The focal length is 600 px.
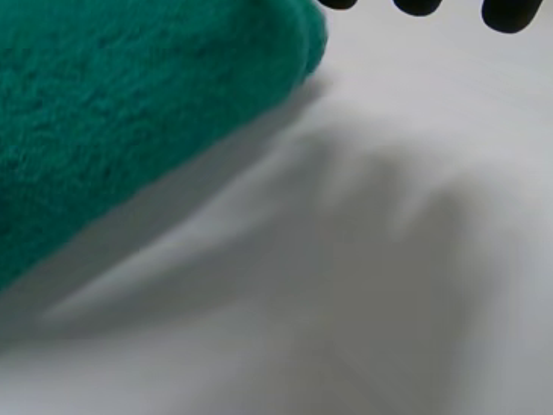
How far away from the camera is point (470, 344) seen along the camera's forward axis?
15.7 cm

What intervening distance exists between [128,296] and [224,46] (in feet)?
0.29

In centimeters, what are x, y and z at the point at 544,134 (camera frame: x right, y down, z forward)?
(11.6, -3.2, 26.9)

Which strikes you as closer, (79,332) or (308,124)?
(79,332)

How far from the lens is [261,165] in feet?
0.67

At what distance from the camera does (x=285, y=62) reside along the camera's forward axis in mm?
208

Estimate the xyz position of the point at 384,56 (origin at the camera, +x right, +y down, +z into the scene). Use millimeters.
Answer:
(53, -75, 303)

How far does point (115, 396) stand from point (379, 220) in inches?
4.01

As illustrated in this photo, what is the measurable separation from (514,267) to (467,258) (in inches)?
0.59

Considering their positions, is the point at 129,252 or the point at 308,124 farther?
the point at 308,124

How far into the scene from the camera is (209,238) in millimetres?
169

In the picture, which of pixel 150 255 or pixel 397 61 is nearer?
pixel 150 255

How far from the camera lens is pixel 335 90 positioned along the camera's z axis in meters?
0.26

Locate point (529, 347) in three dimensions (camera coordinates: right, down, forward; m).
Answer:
(0.066, 0.037, 0.161)

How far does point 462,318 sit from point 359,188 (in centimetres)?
5.9

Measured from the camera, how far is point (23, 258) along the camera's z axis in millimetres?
144

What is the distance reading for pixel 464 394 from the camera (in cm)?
14.3

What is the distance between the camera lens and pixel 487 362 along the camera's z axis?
0.501ft

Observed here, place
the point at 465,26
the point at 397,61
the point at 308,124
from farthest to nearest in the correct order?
the point at 465,26 → the point at 397,61 → the point at 308,124

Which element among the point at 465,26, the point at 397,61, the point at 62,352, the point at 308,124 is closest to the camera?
the point at 62,352

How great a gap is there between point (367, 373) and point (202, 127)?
9.0cm

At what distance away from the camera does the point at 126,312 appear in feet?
0.47
